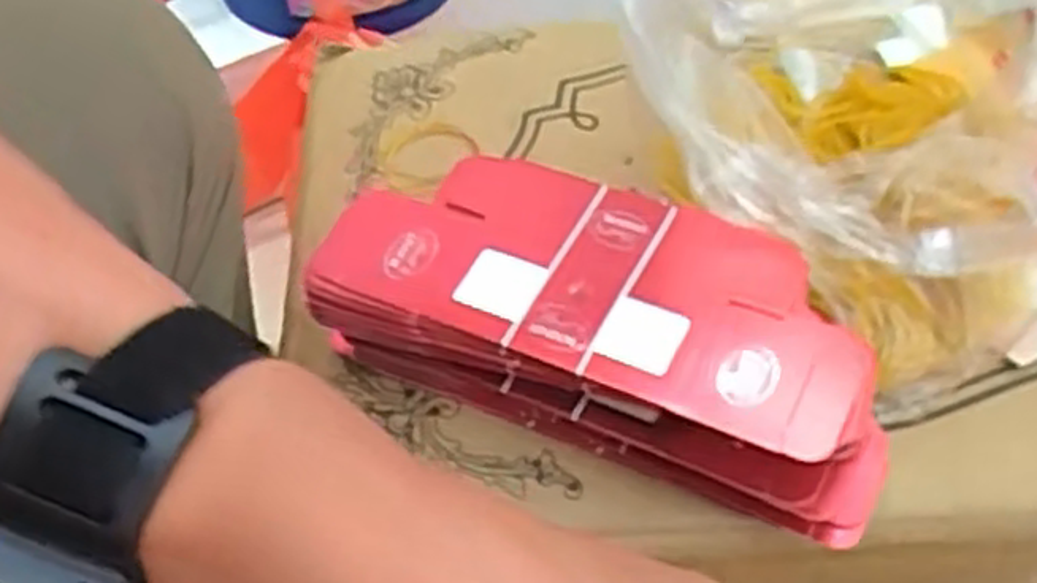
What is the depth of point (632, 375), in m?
0.353
